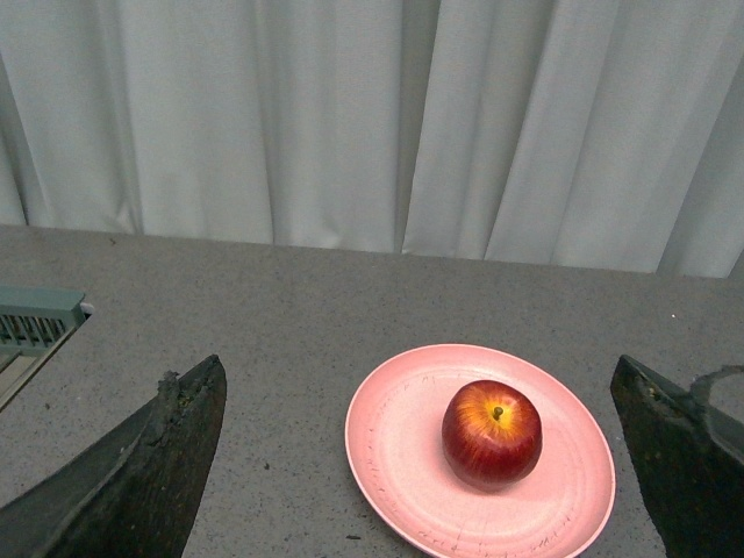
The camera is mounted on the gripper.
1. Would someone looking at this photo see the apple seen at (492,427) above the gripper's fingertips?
No.
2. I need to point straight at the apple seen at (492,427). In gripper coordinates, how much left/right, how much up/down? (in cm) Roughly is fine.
Right by 8 cm and down by 20 cm.
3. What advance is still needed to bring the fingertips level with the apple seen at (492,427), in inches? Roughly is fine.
7 in.
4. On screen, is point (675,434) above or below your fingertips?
Below.
